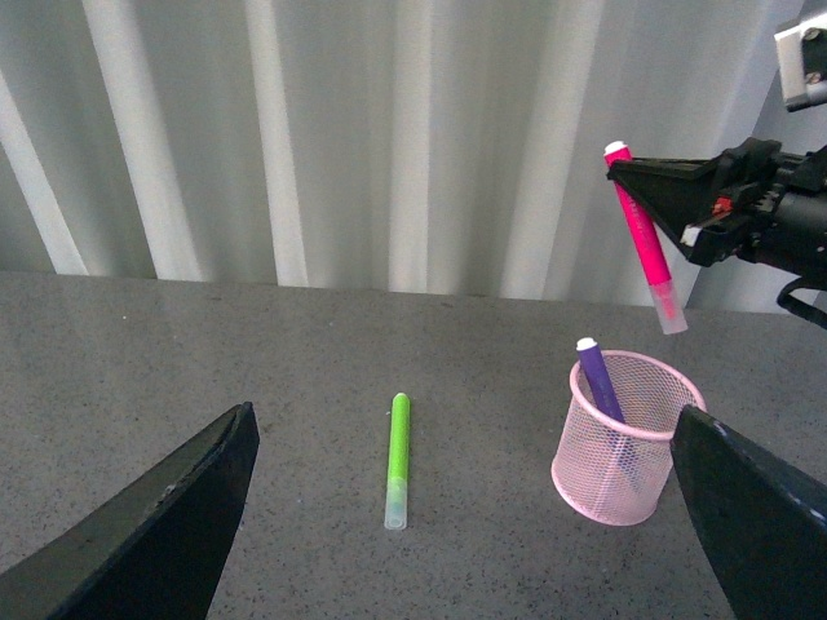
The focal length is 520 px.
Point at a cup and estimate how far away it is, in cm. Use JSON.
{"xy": [610, 465], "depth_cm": 34.9}
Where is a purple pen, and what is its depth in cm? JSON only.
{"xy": [592, 364], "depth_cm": 36.6}
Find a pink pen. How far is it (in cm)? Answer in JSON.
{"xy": [667, 304], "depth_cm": 31.9}
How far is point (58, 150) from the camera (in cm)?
58.1
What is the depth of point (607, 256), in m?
0.680
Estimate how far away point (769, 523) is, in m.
0.075
